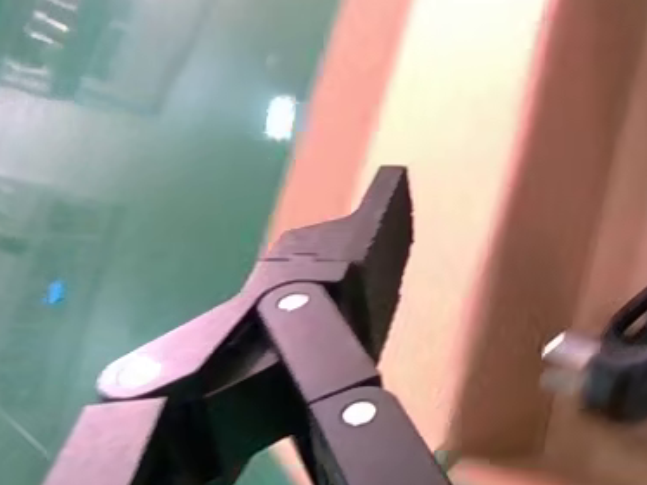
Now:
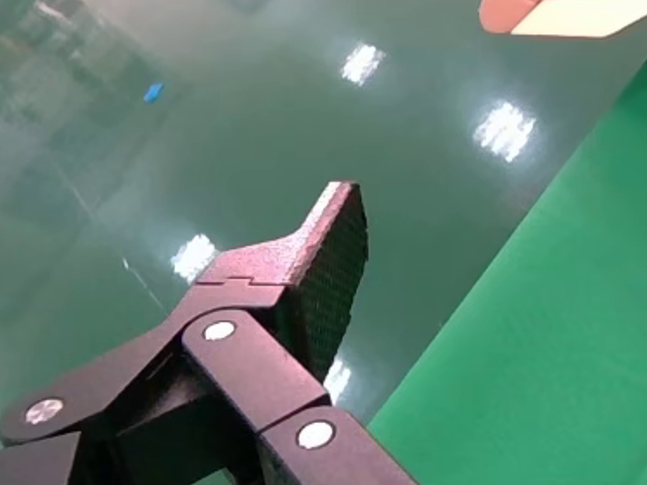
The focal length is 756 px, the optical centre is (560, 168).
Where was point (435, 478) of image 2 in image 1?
out of view
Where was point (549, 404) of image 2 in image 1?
out of view
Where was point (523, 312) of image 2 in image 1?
out of view
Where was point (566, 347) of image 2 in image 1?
out of view
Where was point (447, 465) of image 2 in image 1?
out of view
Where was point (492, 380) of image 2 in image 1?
out of view
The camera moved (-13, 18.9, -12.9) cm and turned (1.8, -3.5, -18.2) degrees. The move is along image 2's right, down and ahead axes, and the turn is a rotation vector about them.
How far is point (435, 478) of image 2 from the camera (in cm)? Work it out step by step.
Match in image 1: out of view, so can't triangulate
Depth by eye ≈ 40.3 cm
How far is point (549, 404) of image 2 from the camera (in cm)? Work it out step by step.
Match in image 1: out of view, so can't triangulate
Depth by eye ≈ 39.5 cm
